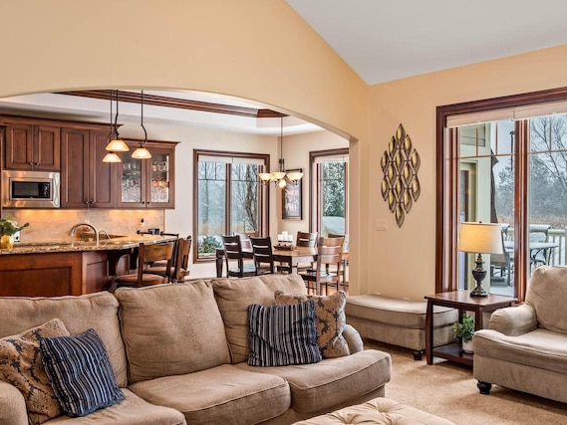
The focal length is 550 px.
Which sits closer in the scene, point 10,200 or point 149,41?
point 149,41

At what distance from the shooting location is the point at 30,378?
2498 millimetres

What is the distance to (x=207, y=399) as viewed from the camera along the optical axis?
8.99 feet

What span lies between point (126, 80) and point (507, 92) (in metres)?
3.39

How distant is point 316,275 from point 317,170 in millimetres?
2821

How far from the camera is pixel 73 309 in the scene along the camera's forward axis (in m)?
2.93

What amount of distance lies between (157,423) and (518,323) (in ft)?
9.79

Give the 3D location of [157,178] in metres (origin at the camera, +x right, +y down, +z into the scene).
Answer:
(-1.94, -0.52, 8.57)

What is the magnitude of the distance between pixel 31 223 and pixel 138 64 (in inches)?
158

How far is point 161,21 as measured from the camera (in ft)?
15.4

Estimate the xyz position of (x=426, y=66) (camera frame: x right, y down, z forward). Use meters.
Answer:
(1.46, -1.49, 5.61)

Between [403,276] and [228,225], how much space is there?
14.5 ft

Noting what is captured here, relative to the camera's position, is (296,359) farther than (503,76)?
No

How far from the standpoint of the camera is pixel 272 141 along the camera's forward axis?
33.1 feet

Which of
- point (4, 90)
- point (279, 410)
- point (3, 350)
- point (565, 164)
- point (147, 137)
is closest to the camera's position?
point (3, 350)

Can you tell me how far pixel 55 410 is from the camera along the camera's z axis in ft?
8.18

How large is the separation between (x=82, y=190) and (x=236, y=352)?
5.04m

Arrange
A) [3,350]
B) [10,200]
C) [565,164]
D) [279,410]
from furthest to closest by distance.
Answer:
[10,200] → [565,164] → [279,410] → [3,350]

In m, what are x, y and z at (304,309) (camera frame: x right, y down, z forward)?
(0.14, 0.62, 3.56)

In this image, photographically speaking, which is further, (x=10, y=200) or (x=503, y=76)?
(x=10, y=200)

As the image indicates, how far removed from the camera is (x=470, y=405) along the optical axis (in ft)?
12.7

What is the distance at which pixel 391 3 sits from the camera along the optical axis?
4913mm

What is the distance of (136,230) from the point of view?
8563mm
